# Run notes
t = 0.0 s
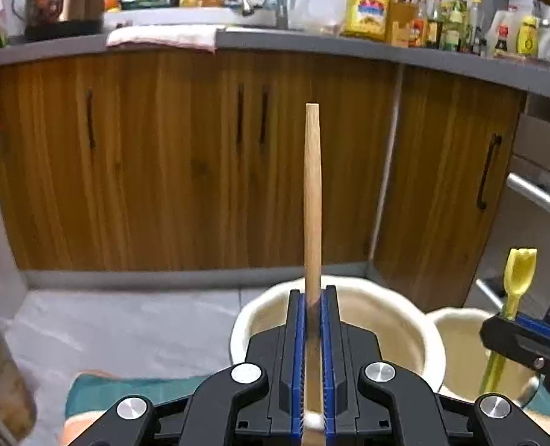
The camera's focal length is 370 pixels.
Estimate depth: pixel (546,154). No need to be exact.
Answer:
466 millimetres.
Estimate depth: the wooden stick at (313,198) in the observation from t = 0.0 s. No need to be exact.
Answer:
153 millimetres.
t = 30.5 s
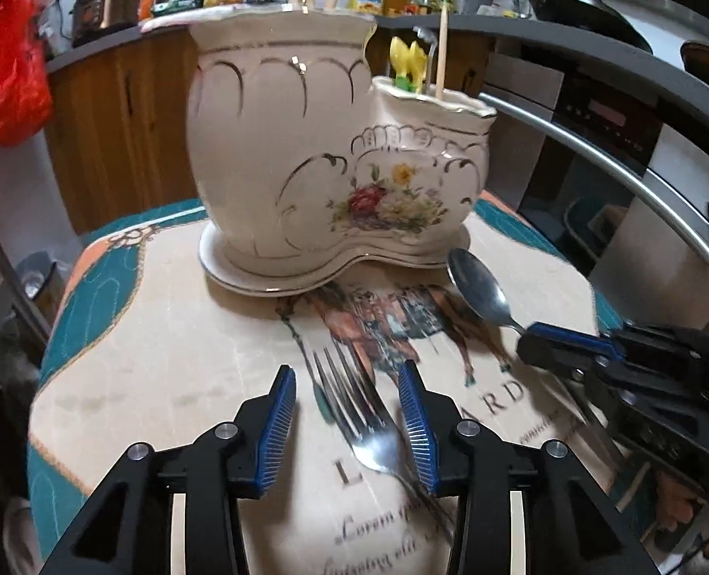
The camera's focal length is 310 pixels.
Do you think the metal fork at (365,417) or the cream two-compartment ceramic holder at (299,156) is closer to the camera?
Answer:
The cream two-compartment ceramic holder.
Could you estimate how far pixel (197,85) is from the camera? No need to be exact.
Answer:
95 millimetres.
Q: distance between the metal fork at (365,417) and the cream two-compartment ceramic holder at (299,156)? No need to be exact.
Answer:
116 millimetres.
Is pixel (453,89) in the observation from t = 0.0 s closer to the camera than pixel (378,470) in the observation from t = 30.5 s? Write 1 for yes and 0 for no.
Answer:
0
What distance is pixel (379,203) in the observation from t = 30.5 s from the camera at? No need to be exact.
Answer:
154 millimetres.
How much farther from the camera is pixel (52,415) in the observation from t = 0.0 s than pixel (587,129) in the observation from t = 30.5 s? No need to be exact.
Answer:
378 millimetres.
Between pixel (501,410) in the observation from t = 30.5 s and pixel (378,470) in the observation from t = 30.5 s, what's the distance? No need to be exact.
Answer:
72 millimetres.
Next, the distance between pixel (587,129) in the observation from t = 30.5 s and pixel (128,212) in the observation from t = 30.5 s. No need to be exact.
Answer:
1296 millimetres.
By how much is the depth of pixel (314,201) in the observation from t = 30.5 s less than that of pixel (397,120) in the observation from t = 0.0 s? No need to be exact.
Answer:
842 millimetres.
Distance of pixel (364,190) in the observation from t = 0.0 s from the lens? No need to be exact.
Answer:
1089 millimetres.
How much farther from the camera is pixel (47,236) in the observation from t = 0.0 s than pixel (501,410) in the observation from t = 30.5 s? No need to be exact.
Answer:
857 millimetres.
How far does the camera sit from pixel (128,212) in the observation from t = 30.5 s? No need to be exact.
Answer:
872 millimetres.
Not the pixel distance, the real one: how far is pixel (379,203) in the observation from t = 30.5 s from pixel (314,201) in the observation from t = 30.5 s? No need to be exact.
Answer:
40 millimetres.
